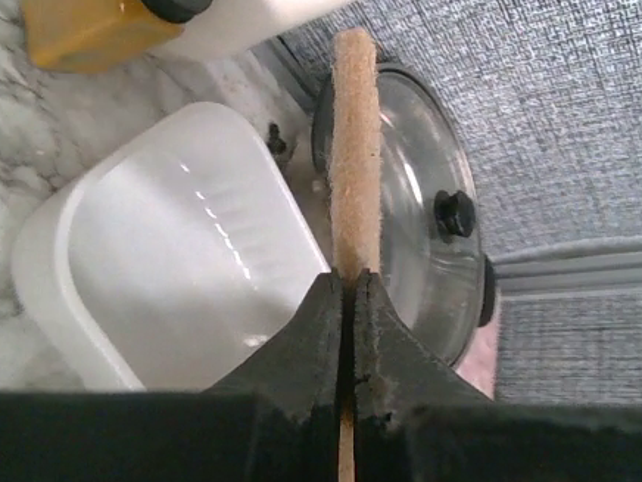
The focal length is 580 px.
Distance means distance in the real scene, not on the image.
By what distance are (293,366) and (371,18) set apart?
1.548 ft

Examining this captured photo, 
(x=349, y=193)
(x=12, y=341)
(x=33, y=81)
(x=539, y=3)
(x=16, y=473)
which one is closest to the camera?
(x=16, y=473)

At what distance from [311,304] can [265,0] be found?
0.25 meters

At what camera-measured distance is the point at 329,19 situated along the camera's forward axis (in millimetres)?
510

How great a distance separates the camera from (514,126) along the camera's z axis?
22.62 inches

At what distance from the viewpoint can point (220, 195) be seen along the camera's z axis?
1.294 ft

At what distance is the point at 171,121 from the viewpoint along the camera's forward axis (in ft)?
1.01

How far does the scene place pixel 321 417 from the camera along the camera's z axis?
2.56 inches

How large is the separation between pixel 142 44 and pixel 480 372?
465 mm

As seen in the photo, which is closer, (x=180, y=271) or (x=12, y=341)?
(x=12, y=341)

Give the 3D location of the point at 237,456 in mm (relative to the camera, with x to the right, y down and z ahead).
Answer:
(-5, 12, 34)

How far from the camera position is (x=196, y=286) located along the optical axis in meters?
0.39

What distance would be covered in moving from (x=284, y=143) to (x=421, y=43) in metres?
0.16

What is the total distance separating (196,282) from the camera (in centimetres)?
38.9

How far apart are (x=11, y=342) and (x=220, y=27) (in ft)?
0.68

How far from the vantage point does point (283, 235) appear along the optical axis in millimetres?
400

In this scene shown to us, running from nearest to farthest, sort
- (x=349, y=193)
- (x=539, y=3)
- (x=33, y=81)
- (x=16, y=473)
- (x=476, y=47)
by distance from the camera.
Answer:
(x=16, y=473), (x=349, y=193), (x=33, y=81), (x=539, y=3), (x=476, y=47)

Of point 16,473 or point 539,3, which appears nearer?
point 16,473

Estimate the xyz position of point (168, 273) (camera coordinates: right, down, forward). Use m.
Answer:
(-0.096, 0.020, 0.372)

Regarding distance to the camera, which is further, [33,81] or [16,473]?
[33,81]

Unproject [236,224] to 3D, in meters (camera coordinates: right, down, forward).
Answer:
(-0.058, -0.012, 0.406)

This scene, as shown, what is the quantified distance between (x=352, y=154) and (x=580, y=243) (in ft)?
2.11

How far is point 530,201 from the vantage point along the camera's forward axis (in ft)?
2.17
